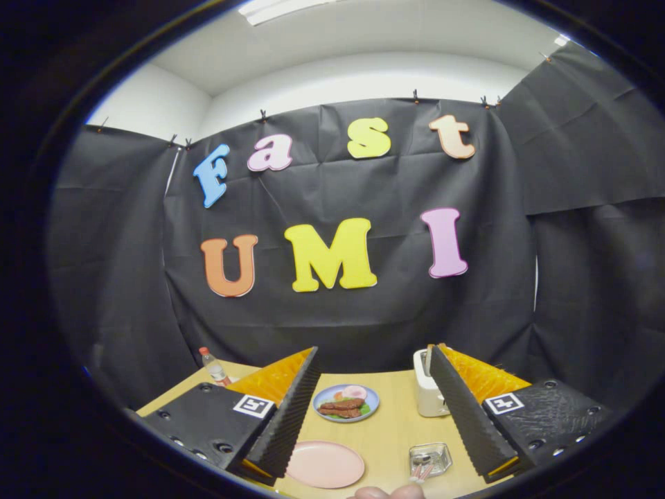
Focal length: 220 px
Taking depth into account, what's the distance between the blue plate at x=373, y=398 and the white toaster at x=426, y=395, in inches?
That's roughly 9.0 inches.
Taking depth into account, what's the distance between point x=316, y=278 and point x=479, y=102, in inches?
That's roughly 50.1 inches.
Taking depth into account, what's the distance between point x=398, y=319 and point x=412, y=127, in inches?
That's roughly 37.5 inches.
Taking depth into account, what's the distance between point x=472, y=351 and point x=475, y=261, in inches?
That's roughly 18.0 inches.
